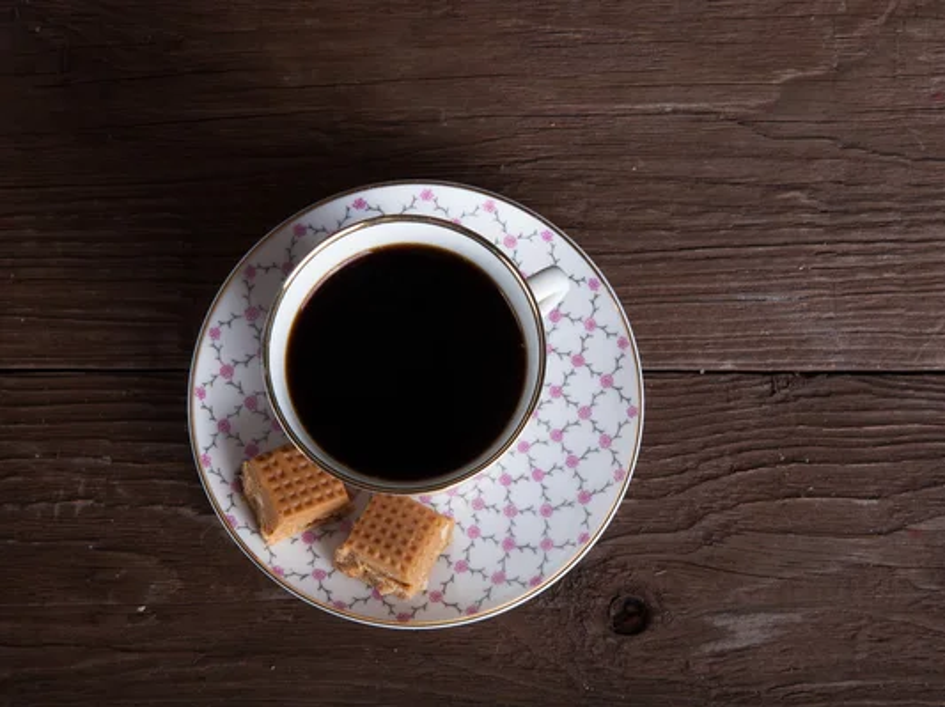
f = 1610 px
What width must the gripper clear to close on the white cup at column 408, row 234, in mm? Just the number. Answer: 84
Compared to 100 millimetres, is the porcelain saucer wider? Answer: Yes.
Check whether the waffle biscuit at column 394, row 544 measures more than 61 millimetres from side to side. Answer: No.
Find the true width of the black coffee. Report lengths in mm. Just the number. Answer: 74
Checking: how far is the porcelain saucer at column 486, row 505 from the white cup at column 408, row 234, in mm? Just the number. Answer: 90
